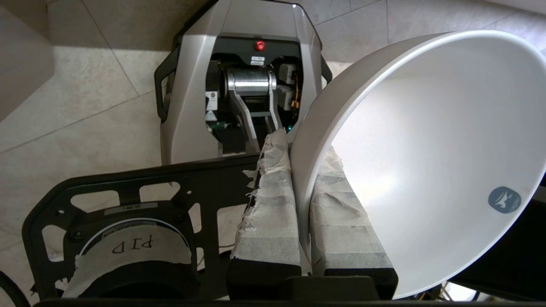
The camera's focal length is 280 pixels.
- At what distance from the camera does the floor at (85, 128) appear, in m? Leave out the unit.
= 0.927
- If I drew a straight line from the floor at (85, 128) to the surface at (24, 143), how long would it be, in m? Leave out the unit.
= 0.179
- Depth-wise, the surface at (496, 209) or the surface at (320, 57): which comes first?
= surface at (496, 209)
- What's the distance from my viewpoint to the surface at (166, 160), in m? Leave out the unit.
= 0.862
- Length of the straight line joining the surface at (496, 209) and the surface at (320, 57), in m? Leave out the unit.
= 0.851
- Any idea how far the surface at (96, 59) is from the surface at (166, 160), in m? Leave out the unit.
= 0.381
